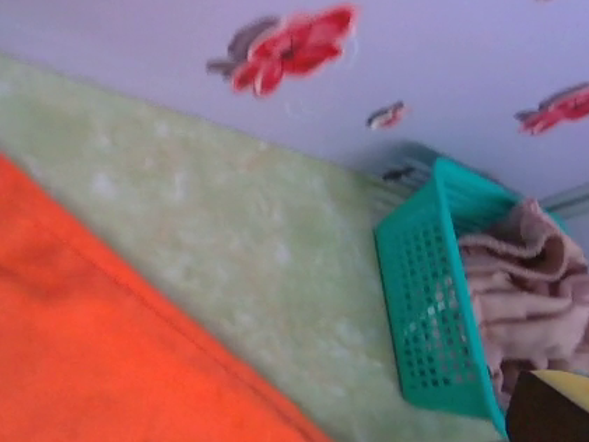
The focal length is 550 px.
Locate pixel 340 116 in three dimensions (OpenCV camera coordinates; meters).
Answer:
(0.043, -0.099, 0.522)

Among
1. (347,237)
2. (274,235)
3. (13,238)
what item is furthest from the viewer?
(347,237)

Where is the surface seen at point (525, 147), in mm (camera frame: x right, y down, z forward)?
(265, -86, 661)

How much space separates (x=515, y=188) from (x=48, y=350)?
0.664m

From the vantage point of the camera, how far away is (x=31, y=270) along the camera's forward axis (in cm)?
31.4

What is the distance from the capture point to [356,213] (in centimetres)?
61.6

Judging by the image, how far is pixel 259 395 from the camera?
40.2cm

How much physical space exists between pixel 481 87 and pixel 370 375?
0.945 ft

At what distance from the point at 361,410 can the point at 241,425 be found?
174 mm

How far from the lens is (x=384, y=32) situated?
41.6 cm

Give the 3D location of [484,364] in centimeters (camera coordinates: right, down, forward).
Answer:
(15.8, 12.0, 48.7)

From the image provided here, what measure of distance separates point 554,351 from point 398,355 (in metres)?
0.166

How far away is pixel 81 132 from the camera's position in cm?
38.6

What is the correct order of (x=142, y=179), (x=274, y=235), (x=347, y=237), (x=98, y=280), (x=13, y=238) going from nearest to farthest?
(x=13, y=238), (x=98, y=280), (x=142, y=179), (x=274, y=235), (x=347, y=237)

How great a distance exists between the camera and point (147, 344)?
1.155 ft

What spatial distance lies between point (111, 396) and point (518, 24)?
0.396 m

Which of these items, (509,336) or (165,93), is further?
(509,336)

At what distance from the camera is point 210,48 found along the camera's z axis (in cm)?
39.6

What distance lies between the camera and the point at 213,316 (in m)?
0.423

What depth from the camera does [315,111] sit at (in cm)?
50.6

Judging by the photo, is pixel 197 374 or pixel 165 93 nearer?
pixel 197 374

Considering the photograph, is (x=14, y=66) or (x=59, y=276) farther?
(x=14, y=66)

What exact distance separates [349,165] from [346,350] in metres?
0.210
